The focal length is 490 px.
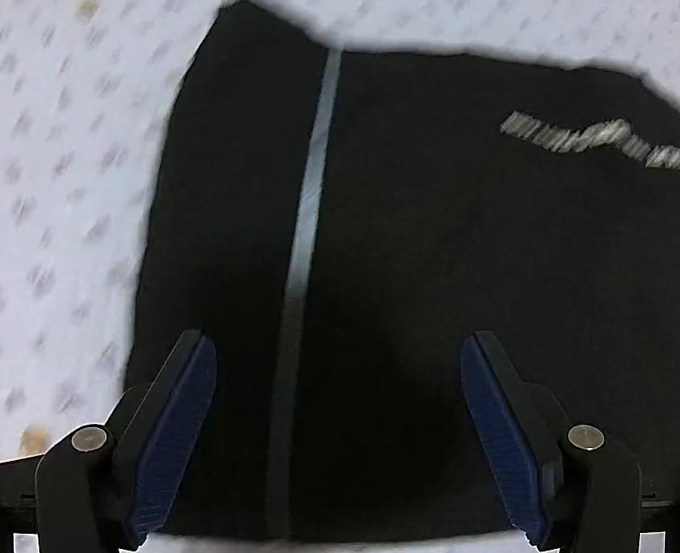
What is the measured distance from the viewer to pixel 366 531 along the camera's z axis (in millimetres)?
213

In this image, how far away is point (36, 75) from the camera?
27.2 cm

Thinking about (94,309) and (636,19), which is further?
(636,19)

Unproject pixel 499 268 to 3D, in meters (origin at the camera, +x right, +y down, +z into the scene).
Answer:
(0.091, -0.003, 0.273)

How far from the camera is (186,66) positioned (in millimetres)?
300

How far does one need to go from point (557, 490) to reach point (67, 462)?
0.262ft

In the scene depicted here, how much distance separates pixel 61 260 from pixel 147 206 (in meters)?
0.059

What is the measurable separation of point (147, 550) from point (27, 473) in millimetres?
179

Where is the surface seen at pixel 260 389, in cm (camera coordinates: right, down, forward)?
(-3.6, 5.2, 22.0)

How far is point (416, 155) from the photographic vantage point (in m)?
0.285

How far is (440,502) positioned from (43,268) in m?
0.242

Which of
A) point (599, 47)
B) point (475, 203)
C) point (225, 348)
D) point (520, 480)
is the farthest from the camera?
point (599, 47)

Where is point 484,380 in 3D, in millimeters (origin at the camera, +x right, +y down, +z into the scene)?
(30, 23, 100)

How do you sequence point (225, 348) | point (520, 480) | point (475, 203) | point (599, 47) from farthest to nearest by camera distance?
point (599, 47)
point (475, 203)
point (225, 348)
point (520, 480)

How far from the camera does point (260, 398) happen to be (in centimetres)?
22.0

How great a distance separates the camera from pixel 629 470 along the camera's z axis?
0.067 meters

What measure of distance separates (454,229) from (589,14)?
32.4 cm

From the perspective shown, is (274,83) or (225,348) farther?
(274,83)

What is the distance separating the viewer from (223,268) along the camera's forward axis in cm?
23.9

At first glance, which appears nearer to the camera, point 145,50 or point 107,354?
point 107,354

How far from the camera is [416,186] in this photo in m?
0.278

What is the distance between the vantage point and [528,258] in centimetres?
27.9

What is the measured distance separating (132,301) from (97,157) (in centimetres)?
9.5
